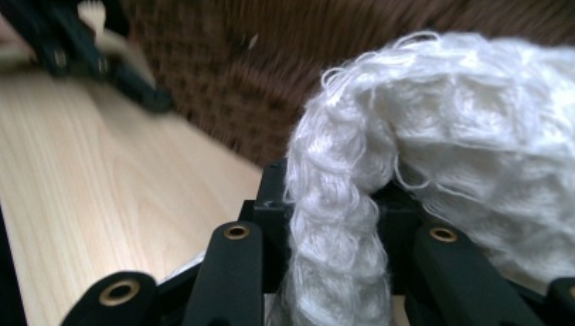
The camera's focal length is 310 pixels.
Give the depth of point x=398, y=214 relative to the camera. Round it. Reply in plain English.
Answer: Its depth is about 3in.
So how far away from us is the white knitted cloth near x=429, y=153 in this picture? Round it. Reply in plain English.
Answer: Estimated at 3in.
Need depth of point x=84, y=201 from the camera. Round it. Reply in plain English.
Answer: It's 7in away.
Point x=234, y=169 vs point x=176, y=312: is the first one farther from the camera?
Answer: yes
